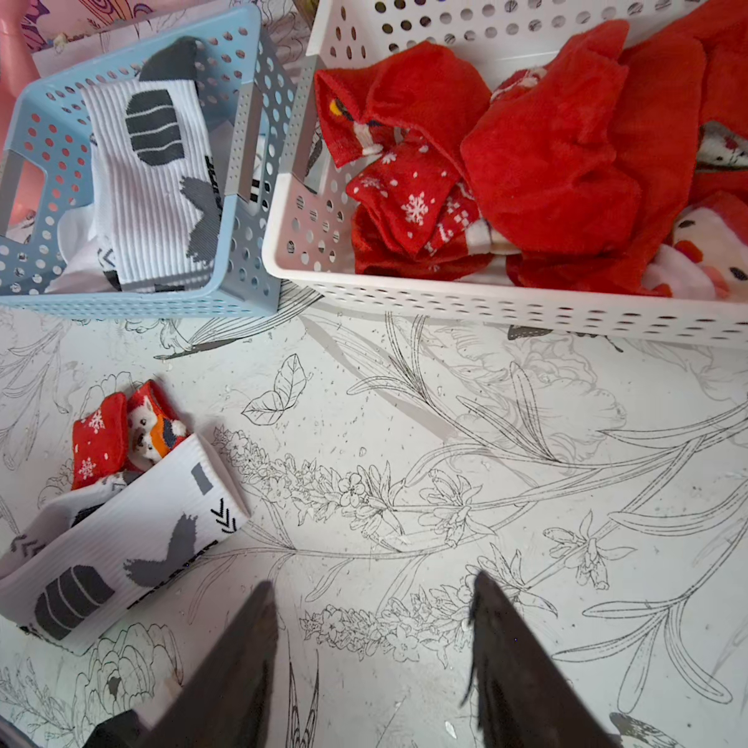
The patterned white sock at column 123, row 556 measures 4.0 inches across.
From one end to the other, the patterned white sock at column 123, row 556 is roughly 8.1 inches.
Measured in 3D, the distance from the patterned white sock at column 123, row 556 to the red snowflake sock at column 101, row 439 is 3.9 inches.
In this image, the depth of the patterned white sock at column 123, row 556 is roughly 13.2 inches.
